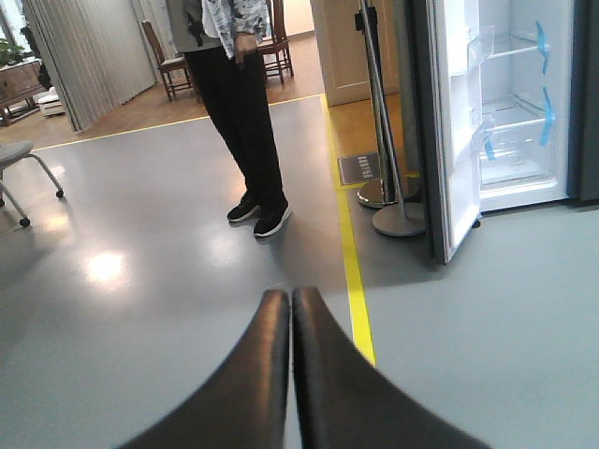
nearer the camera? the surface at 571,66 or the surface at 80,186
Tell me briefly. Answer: That would be the surface at 571,66.
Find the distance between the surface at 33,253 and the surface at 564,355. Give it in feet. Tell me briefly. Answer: They're about 8.1 feet apart.
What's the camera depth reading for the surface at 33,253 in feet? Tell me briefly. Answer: About 8.2 feet from the camera.
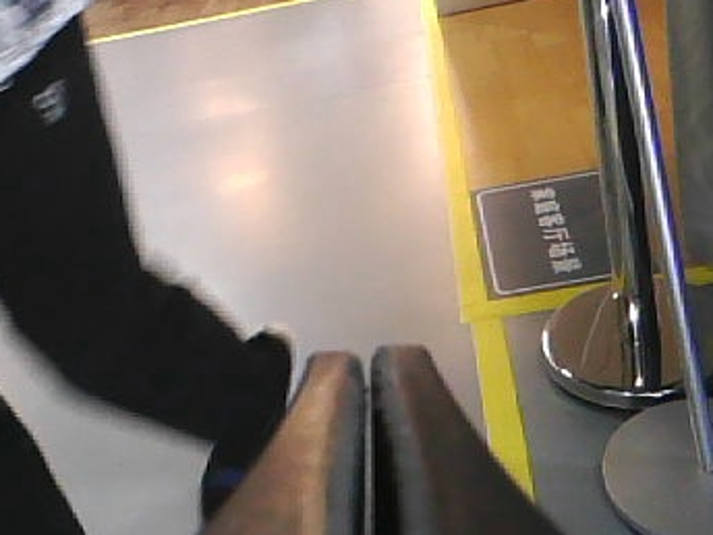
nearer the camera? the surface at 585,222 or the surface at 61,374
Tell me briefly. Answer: That would be the surface at 61,374.
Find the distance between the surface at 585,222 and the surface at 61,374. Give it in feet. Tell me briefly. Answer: They're about 3.9 feet apart.
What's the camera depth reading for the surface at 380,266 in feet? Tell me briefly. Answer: About 6.7 feet from the camera.
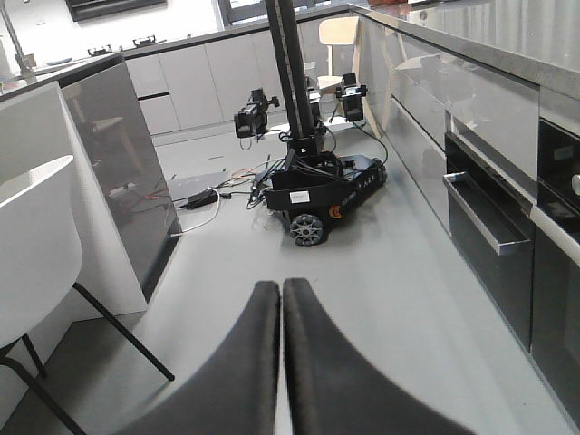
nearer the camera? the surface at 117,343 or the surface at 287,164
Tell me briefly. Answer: That would be the surface at 117,343.
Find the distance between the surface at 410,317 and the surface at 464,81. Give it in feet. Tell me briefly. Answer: They're about 2.4 feet apart.
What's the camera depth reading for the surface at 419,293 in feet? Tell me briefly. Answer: About 5.0 feet from the camera.
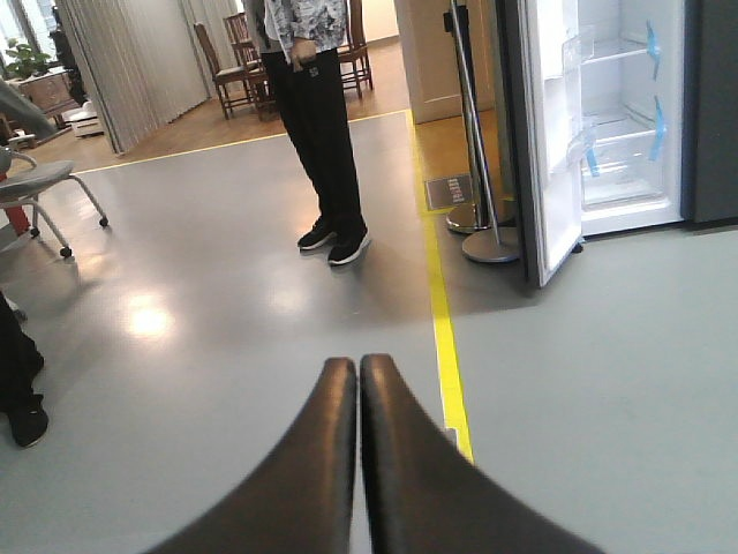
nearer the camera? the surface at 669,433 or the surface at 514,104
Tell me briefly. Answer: That would be the surface at 669,433.
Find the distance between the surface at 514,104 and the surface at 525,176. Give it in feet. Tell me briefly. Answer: They're about 0.7 feet apart.
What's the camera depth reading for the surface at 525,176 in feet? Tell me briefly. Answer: About 5.3 feet from the camera.
